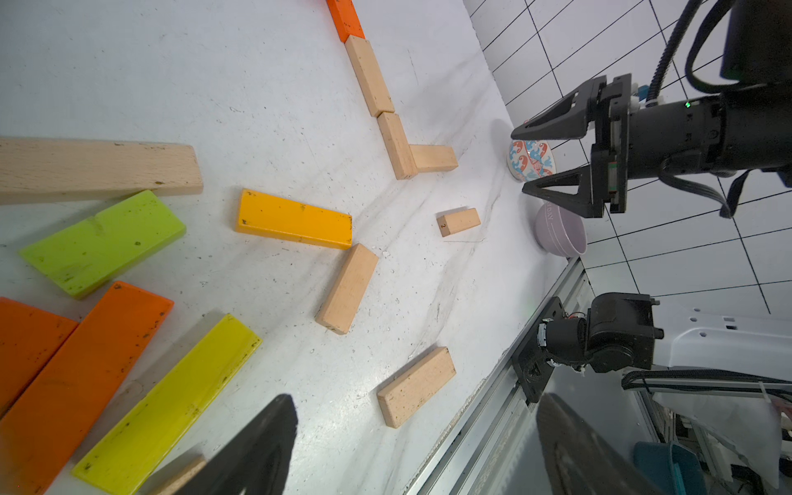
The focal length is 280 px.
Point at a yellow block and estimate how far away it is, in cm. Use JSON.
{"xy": [125, 458], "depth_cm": 14.0}
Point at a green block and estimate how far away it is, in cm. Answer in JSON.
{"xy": [83, 255], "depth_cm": 14.7}
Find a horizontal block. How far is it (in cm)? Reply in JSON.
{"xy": [78, 159], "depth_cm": 15.6}
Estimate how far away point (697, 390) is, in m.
0.551
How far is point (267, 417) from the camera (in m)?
0.080
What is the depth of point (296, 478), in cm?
19.5
